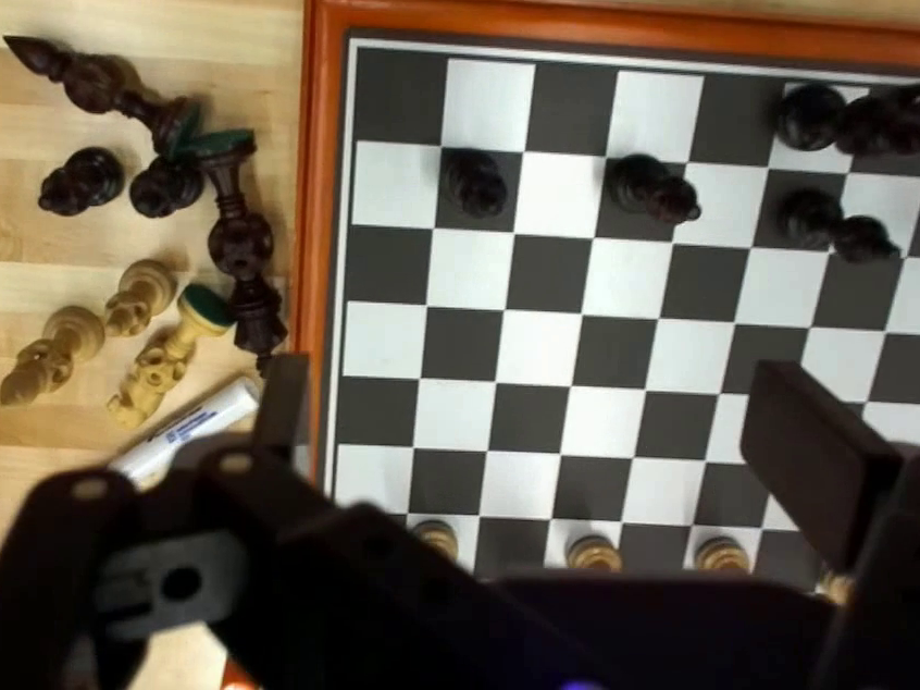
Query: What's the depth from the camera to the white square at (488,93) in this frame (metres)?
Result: Around 0.363m.
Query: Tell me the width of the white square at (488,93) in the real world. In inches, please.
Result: My estimate is 1.5in.
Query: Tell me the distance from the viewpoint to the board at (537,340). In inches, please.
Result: That's 15.9in.
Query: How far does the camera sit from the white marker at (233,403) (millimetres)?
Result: That's 415mm.
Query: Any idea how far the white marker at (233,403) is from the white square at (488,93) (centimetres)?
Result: Around 20.1cm.
